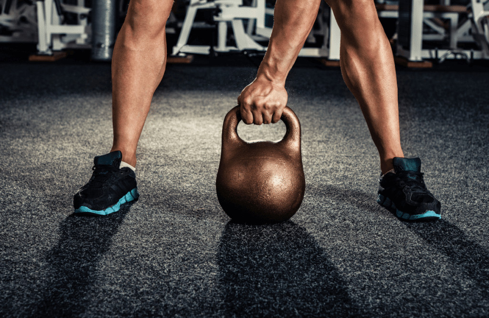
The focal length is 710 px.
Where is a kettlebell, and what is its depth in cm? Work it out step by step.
Position in the image: (260, 173)
Edges: (259, 223), (286, 106)
Span in pixels = √((286 - 259)² + (223 - 106)²) = 120 px
Physical span ≈ 26.9 cm
Depth = focal length × physical span / span in pixels = 710 × 26.9 / 120 = 159.2 cm
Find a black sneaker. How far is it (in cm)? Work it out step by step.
Position in the image: (408, 192)
Edges: (392, 160), (428, 220)
Span in pixels = √((428 - 392)² + (220 - 160)²) = 70 px
Physical span ≈ 17.2 cm
Depth = focal length × physical span / span in pixels = 710 × 17.2 / 70 = 174.5 cm
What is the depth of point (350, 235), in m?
1.611
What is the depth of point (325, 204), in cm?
179.5
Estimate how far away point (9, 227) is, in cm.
162.8
